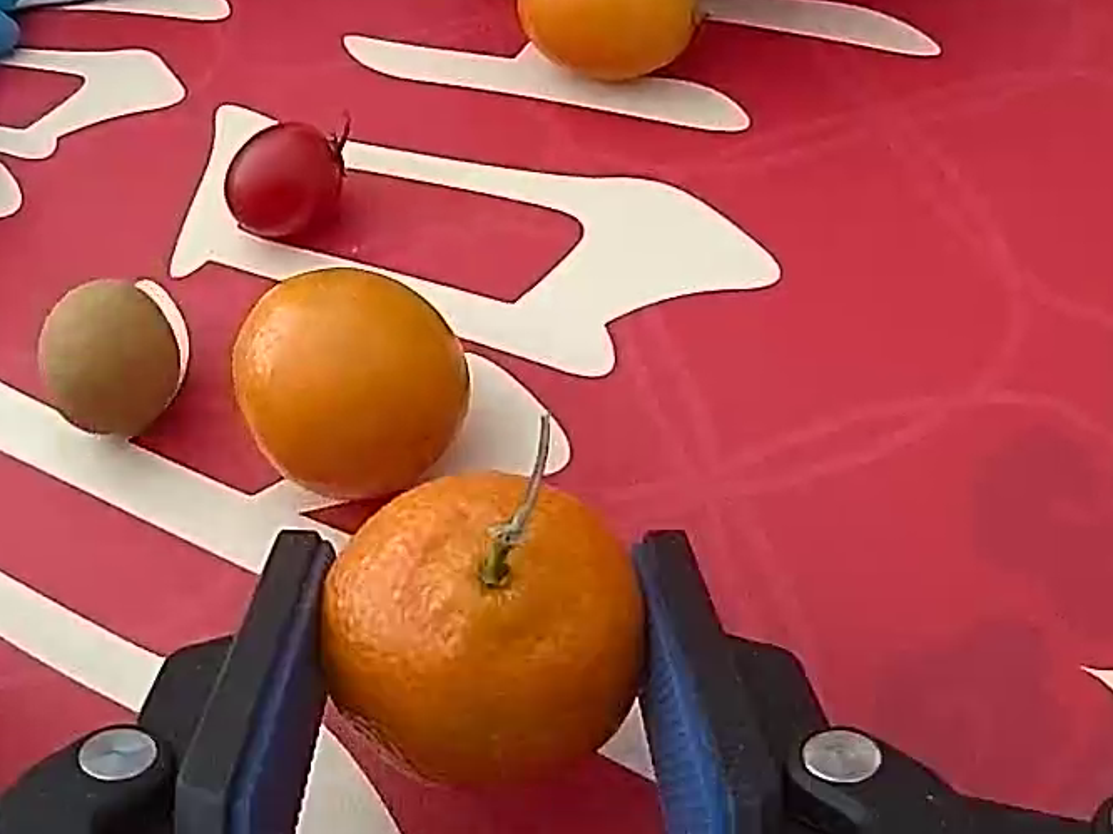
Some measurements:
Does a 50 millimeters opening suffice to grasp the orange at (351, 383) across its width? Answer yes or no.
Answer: yes
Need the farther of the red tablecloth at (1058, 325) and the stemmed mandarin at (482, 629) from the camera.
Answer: the red tablecloth
